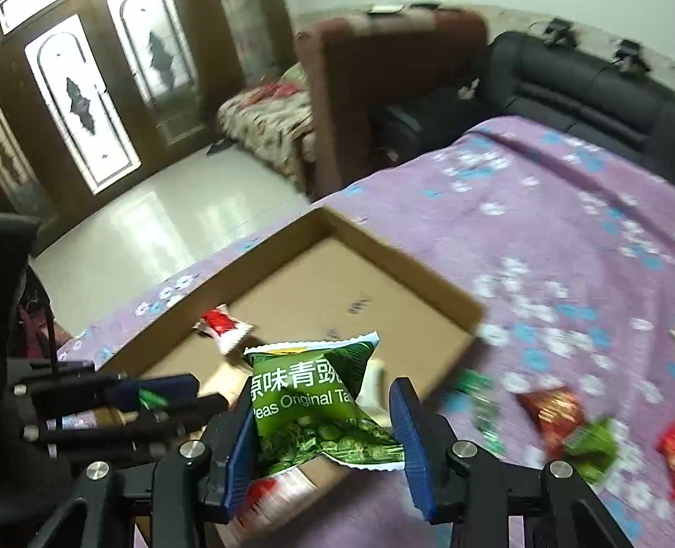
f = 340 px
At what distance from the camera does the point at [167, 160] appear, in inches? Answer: Close to 104.6 inches.
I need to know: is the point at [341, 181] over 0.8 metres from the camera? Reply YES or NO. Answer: YES
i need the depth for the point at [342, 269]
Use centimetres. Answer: 33.0 centimetres.
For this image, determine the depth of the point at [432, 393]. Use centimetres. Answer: Maybe 23.5 centimetres.
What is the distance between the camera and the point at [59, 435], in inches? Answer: About 3.3 inches.
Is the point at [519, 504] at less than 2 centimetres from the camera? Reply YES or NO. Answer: NO
